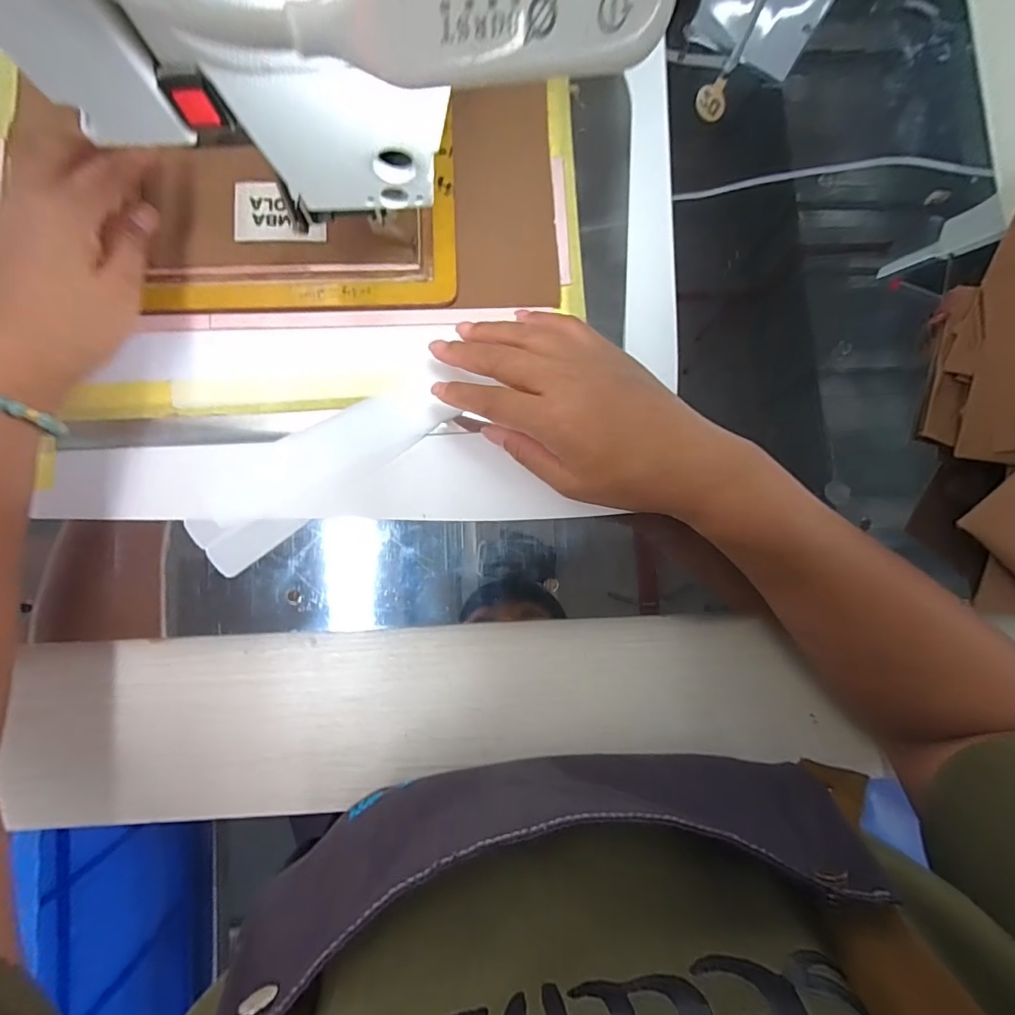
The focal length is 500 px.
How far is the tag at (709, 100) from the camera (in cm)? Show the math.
Edges: (715, 78), (714, 123)
Physical size ≈ 9.2 cm
Size in the image = √((715 − 714)² + (123 − 78)²) = 45 px
Distance = focal length × physical size / size in the image = 500 × 9.2 / 45 = 102.2 cm
